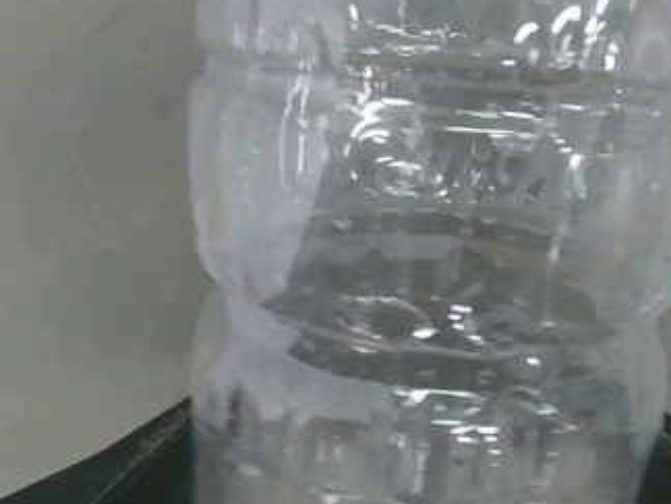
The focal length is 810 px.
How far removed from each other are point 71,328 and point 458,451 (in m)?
0.095

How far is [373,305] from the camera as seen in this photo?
0.111 metres

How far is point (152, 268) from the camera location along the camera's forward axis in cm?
15.9

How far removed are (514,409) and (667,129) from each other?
47 mm

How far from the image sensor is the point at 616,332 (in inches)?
4.37

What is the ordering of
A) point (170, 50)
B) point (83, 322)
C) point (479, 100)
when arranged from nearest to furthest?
point (479, 100), point (170, 50), point (83, 322)

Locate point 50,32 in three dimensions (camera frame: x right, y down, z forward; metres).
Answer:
(-0.049, -0.037, 0.146)

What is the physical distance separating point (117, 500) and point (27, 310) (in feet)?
0.286

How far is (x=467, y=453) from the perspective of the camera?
108mm

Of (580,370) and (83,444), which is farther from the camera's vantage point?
(83,444)

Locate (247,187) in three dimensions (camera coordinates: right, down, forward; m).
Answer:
(-0.012, -0.009, 0.115)

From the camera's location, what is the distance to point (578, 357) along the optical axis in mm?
109

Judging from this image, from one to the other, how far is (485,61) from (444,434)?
5.0 cm

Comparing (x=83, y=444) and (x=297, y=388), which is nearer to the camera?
(x=297, y=388)

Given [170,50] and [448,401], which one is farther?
[170,50]

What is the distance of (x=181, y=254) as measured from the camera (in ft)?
0.513

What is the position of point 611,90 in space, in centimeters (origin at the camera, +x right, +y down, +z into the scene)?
(3.8, -2.2, 10.8)

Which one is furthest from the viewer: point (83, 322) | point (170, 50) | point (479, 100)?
point (83, 322)

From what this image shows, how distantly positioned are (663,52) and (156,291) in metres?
0.101

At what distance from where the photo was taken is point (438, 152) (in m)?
0.108

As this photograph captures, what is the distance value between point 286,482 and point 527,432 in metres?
0.035

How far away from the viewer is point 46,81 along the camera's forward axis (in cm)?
15.0

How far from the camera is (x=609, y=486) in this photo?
0.110m
